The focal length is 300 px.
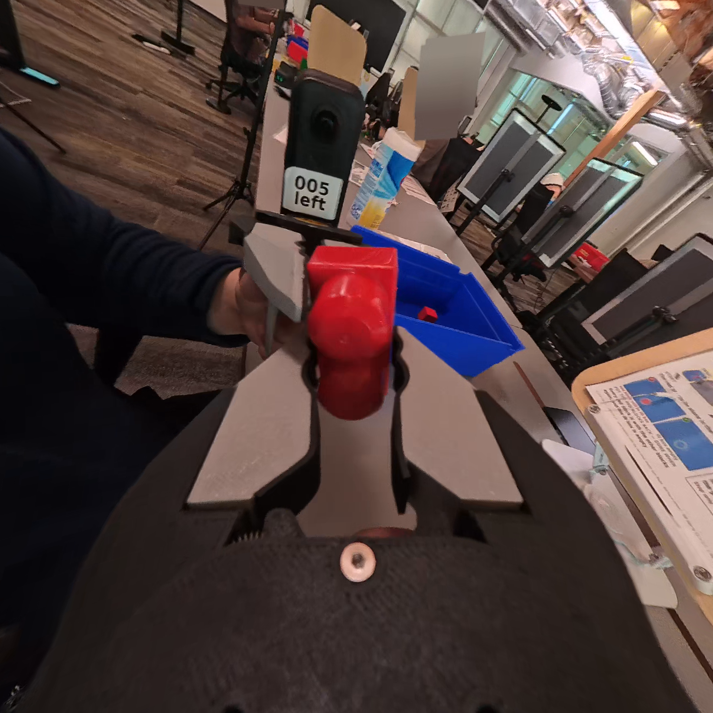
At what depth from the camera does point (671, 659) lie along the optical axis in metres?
0.363

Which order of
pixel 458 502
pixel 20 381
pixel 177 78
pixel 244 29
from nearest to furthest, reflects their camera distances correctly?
1. pixel 458 502
2. pixel 20 381
3. pixel 244 29
4. pixel 177 78

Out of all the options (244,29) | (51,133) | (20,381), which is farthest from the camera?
(244,29)

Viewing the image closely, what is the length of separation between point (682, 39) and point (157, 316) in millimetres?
7171

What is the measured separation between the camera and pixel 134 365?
106.1 cm

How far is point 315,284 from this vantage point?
0.104 meters

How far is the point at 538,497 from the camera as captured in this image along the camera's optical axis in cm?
6.4

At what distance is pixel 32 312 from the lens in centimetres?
19.9

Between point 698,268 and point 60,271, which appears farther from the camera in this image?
point 698,268

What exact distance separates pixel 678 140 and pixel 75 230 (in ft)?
26.530

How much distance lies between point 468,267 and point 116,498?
3.331ft

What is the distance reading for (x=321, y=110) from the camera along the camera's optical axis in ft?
0.585

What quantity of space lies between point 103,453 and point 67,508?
0.145ft

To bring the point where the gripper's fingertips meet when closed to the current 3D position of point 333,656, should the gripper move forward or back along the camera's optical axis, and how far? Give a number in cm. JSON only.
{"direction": "back", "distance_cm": 11.3}

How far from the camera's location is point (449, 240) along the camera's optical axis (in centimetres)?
110.0

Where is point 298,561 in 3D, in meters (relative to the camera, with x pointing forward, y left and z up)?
(0.050, 0.010, -0.034)

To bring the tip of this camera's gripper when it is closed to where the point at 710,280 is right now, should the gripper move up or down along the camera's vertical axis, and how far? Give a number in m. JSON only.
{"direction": "up", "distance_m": 0.156}

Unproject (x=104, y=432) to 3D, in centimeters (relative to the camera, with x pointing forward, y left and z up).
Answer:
(24.2, 20.4, -6.2)

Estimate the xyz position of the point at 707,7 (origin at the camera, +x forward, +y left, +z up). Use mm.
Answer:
(3638, -4270, 4248)

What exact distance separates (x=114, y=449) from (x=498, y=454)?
29.1cm

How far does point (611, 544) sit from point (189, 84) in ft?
15.046

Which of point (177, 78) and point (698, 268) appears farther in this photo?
point (177, 78)

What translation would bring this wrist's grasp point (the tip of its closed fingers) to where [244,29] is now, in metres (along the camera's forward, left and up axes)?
(2.628, 1.040, 3.021)

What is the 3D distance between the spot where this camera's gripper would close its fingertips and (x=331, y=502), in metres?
0.211

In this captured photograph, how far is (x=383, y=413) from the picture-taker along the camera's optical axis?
0.398m

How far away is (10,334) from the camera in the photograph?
0.597 ft

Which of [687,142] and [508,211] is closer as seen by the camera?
[508,211]
